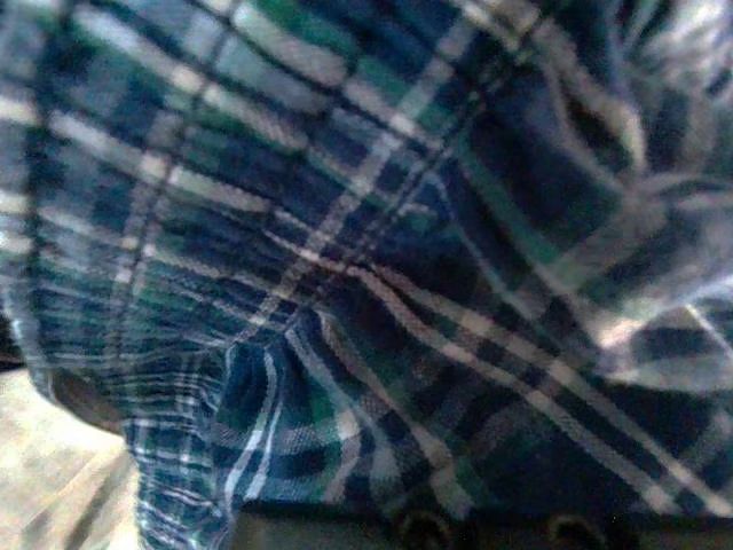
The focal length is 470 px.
(1) Estimate how far from the lens the point at column 393, row 189 is. Report lengths in meters.
Solution: 0.083 m
(2) For this image, determine the depth of the point at column 435, row 380. Report lengths in meters.
Solution: 0.084 m
(3) i need the depth for the point at column 497, row 490
Report lengths in meters.
Solution: 0.075 m
(4) Let me know the depth of the point at column 647, row 206. Report lengths in meters.
Solution: 0.077 m
(5) What's the distance to the point at column 307, row 30 from the camera position (meters)?
Solution: 0.066 m
(6) Give me the range from the camera to the point at column 404, row 313. Report lengths in meters.
Solution: 0.086 m
(7) Estimate depth: the point at column 514, row 119. Report lengths in meters.
Solution: 0.076 m
